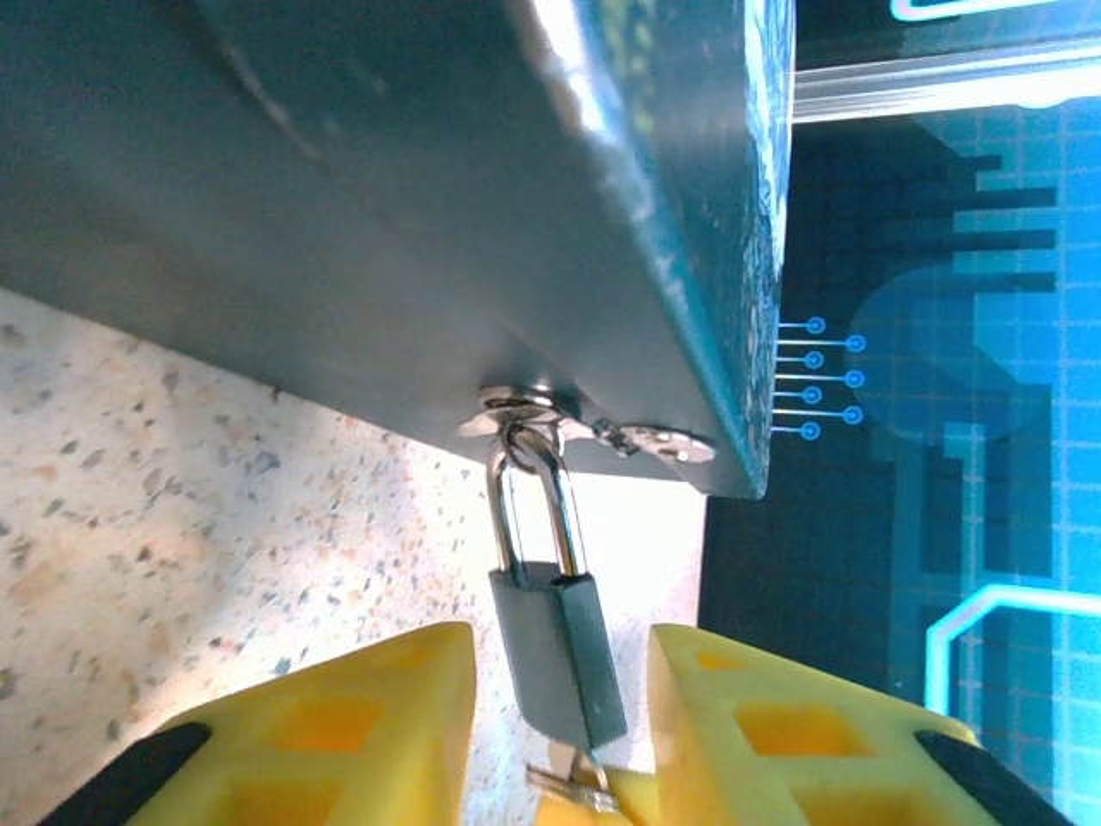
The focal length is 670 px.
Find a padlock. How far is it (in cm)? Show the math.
Position in the image: (547, 603)
Edge pixels: (507, 429), (581, 749)
Span in pixels = sqrt((581 - 507)^2 + (749 - 429)^2) = 328 px
Physical span: about 4.8 cm
Distance = focal length * physical span / span in pixels = 670 * 4.8 / 328 = 9.8 cm
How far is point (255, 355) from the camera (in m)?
0.091
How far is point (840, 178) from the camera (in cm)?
71.1
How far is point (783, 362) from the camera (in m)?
0.697
